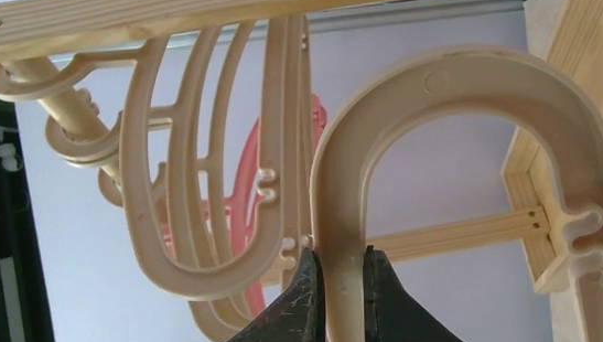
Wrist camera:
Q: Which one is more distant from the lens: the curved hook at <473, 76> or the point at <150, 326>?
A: point at <150, 326>
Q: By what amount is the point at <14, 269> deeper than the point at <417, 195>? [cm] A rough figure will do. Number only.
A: 155
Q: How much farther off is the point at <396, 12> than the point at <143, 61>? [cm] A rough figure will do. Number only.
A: 47
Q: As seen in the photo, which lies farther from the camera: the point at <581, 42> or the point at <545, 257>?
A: point at <545, 257>
